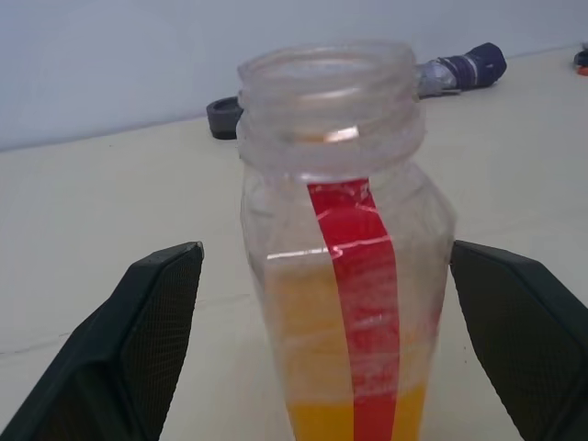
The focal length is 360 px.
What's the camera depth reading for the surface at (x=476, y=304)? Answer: 3.4 inches
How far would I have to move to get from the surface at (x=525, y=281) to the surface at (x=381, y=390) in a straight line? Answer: 1.7 inches
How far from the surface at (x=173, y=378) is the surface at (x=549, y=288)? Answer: 3.0 inches
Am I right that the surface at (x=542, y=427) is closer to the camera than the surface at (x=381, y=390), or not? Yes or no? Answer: Yes
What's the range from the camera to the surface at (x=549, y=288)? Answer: 2.7 inches
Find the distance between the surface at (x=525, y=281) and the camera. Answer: 2.8 inches
